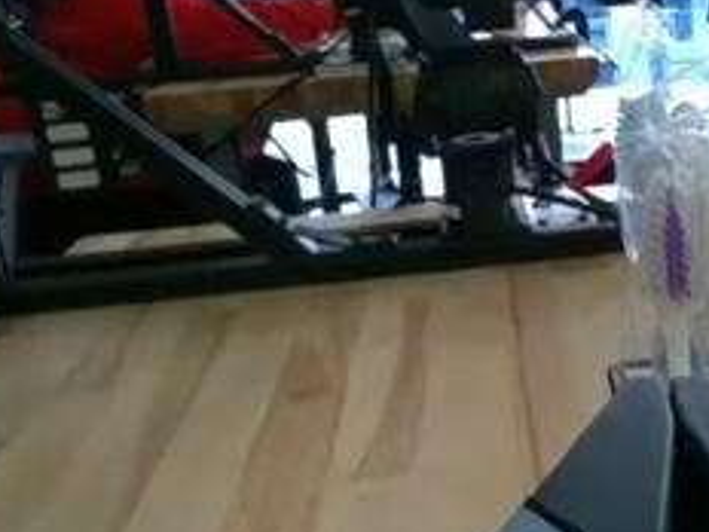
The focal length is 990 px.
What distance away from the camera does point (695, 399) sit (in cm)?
9.3

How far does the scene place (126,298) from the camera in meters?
0.771

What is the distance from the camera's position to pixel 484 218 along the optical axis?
2.400 feet

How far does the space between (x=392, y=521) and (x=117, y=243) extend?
0.491 metres

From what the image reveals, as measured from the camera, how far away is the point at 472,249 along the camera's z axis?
724 mm

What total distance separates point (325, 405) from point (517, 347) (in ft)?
0.389

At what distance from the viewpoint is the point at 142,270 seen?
0.780 m

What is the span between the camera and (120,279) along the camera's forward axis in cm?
77.2

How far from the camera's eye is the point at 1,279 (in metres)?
0.774

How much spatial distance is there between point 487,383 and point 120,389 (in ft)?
0.716

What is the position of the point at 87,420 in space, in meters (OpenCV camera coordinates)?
(-0.142, 0.085, 0.596)

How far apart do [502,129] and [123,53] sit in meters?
1.417

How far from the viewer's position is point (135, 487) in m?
0.511

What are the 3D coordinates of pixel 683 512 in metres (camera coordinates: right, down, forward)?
(0.029, 0.022, 0.085)

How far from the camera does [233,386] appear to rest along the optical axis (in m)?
0.603

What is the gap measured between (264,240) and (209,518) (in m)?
0.314

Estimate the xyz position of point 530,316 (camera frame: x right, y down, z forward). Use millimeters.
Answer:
(112, 32, 626)
